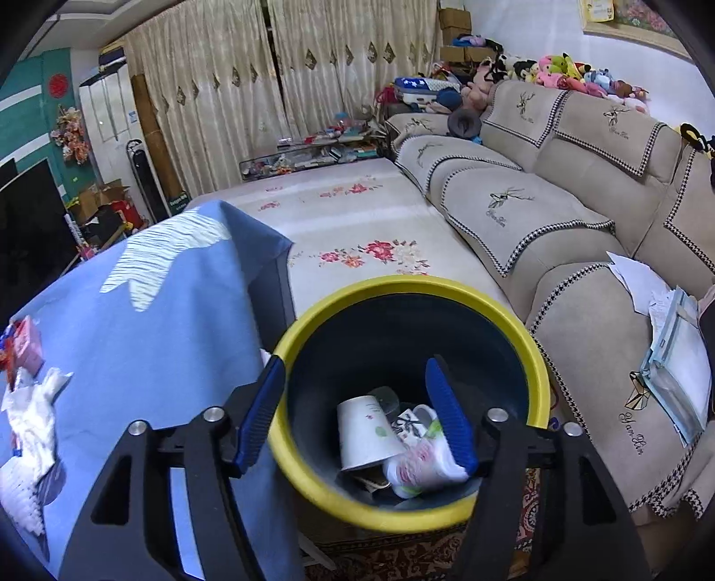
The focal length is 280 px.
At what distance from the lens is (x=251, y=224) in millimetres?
374

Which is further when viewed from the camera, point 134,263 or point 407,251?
point 407,251

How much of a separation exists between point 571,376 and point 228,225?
2.494ft

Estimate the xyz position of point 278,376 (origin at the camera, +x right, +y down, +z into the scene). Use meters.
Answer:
(-0.030, 0.033, 0.103)

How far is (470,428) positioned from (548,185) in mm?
1275

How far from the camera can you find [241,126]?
2.116 metres

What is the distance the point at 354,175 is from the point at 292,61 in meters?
1.391

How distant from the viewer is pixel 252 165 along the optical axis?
2178 millimetres

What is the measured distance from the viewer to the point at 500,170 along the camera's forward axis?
101.9 cm

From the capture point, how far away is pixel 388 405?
35.5 centimetres

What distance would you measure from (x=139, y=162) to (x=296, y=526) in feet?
8.404

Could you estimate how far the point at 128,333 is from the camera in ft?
0.657

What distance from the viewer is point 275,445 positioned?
16.8 centimetres

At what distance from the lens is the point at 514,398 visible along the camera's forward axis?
0.205 metres

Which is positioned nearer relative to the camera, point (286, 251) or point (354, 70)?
point (286, 251)

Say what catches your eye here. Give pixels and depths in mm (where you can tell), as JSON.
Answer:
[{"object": "yellow-rimmed bin", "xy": [534, 358], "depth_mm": 190}, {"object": "bottle", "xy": [420, 461]}]

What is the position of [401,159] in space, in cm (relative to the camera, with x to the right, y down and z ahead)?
(31.2, -88.0, 165.3)

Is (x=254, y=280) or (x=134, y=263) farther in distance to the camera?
(x=254, y=280)
